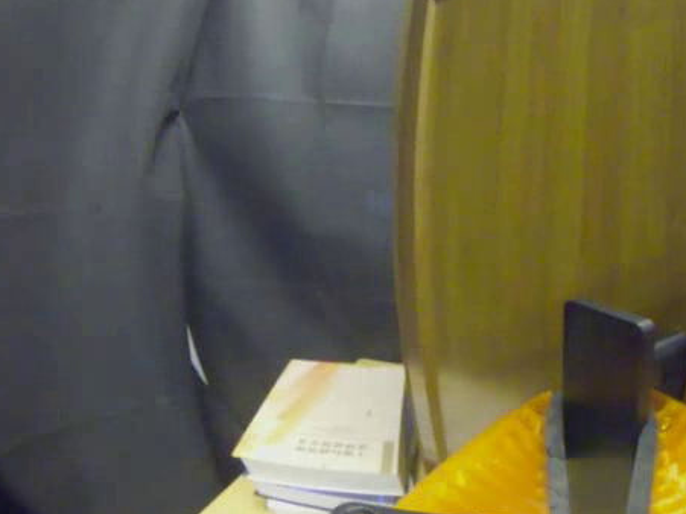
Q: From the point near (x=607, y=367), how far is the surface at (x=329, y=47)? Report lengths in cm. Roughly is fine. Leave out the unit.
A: 90
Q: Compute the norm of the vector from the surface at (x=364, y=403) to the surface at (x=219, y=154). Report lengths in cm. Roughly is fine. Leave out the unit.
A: 55
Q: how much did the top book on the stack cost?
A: can't tell from the photo
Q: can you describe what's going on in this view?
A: a stack of books sits at the bottom of the view, in front of dark hanging fabric. a wooden panel with a curved edge fills much of the right side, and a flat black piece with some shiny orange material around it is in the lower right corner.
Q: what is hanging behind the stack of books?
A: dark grey fabric
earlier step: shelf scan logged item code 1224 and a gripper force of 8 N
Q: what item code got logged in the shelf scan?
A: the item code logged was 1224.
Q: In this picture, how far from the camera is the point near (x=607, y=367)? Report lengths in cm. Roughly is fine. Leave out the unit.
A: 11
